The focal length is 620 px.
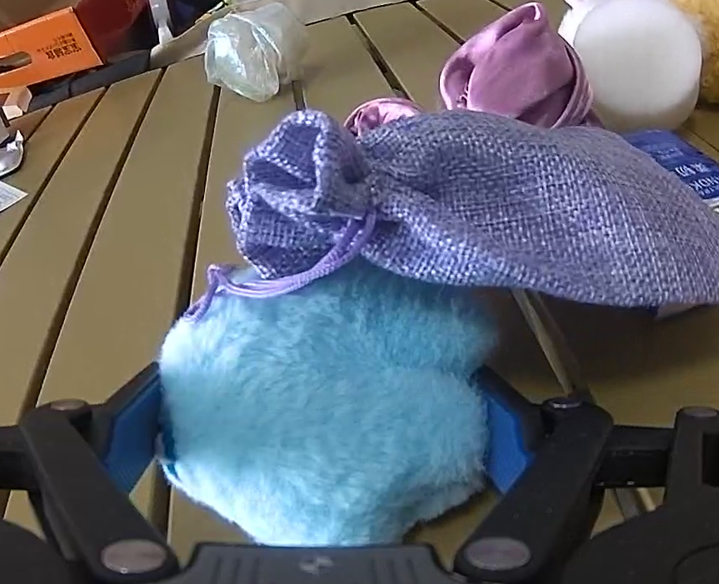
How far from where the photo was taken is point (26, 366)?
0.227 metres

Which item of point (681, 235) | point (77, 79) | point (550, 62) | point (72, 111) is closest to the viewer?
point (681, 235)

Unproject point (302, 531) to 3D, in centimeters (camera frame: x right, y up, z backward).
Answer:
(-1.1, -4.9, -11.9)

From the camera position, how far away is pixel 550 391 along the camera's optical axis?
169 mm

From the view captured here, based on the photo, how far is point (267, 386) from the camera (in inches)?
5.09

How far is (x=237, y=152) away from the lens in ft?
1.114

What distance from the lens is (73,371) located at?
0.218 m

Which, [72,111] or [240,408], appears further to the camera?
[72,111]

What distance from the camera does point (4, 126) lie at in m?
0.468

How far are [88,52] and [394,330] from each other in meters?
0.556

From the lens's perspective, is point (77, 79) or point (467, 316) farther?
point (77, 79)

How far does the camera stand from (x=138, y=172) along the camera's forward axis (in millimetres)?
352

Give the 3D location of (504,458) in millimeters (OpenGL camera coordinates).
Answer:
(29, -33, -118)

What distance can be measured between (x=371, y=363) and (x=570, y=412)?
1.84 inches

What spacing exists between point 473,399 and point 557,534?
2.45 inches

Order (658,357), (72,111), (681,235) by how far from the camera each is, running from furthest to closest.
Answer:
(72,111)
(658,357)
(681,235)

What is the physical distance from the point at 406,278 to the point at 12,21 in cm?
81.0

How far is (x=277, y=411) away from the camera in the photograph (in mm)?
126

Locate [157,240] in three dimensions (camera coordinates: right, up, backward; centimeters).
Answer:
(-9.6, 2.3, -28.3)

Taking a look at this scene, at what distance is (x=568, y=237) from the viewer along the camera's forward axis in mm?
121

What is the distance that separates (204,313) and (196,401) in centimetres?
2.2

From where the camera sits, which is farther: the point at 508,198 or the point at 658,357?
the point at 658,357
